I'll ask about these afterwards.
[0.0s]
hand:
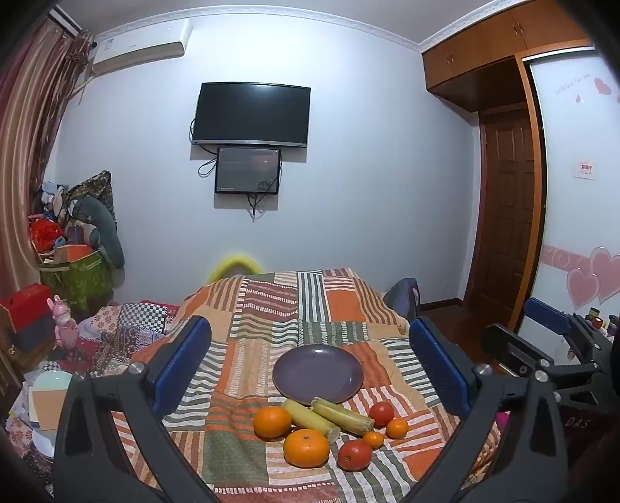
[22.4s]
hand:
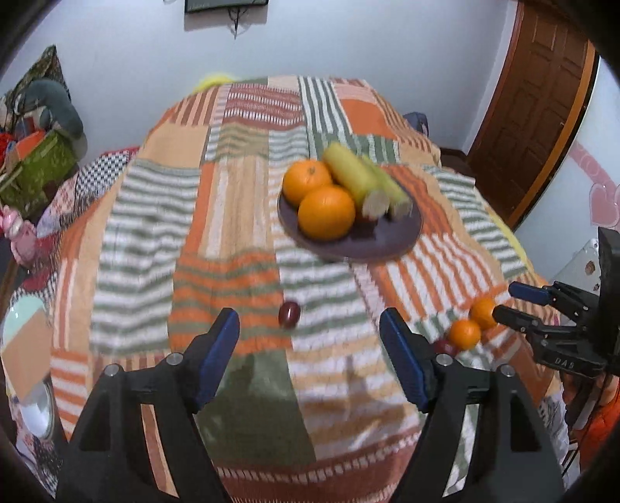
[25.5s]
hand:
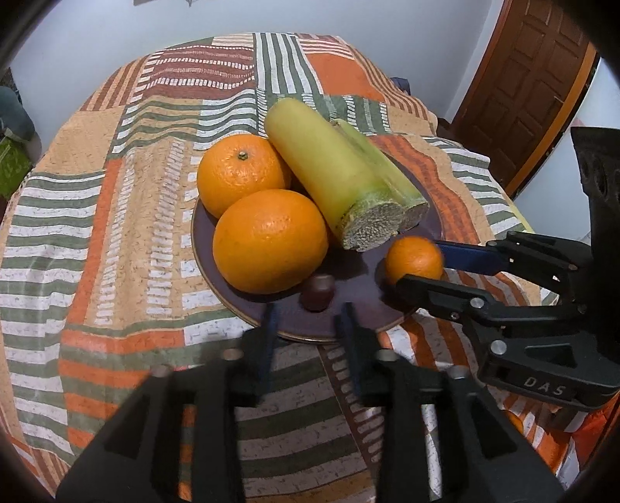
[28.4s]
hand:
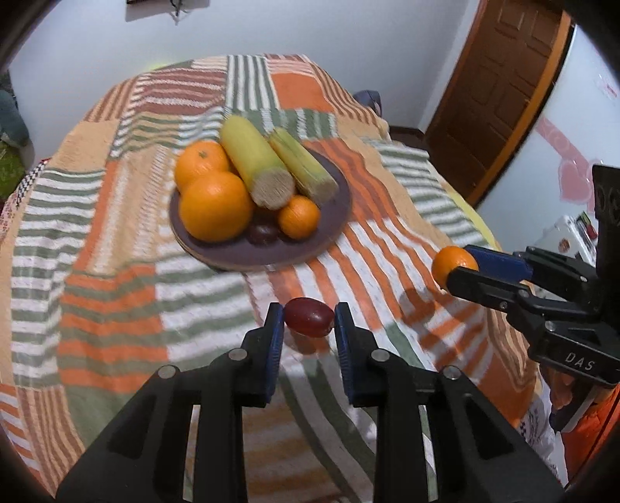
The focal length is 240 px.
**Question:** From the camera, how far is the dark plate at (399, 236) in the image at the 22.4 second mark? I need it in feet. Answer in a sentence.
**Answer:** The depth is 0.9 ft.

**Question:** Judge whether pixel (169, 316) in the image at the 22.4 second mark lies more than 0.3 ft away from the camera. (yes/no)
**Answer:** Yes

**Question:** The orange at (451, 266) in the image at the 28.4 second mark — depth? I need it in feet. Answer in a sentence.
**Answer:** I'd say 0.4 ft.

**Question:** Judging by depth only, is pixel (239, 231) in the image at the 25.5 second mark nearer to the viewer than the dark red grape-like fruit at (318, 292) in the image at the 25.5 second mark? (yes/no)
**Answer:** Yes

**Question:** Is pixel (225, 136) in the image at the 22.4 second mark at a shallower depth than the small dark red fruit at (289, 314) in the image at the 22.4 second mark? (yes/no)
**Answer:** No

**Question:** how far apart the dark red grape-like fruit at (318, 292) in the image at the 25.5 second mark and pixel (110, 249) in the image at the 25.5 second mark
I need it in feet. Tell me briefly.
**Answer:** Around 0.6 ft, point to point.

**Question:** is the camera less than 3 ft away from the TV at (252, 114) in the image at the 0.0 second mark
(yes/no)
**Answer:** No

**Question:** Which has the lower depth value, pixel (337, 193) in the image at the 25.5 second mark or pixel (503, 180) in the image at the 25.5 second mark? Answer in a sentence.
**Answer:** Pixel (337, 193) in the image at the 25.5 second mark is closer to the camera.

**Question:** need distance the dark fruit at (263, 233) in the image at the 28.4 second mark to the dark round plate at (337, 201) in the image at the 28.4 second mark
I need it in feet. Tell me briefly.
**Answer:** Approximately 0.3 ft.

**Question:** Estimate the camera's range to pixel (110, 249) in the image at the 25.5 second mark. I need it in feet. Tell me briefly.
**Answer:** Estimated at 0.5 ft.

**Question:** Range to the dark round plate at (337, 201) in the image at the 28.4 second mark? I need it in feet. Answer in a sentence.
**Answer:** It's roughly 0.8 ft from the lens.

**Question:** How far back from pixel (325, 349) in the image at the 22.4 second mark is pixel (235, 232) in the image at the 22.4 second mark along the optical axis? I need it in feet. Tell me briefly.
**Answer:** Looks like 0.3 ft.

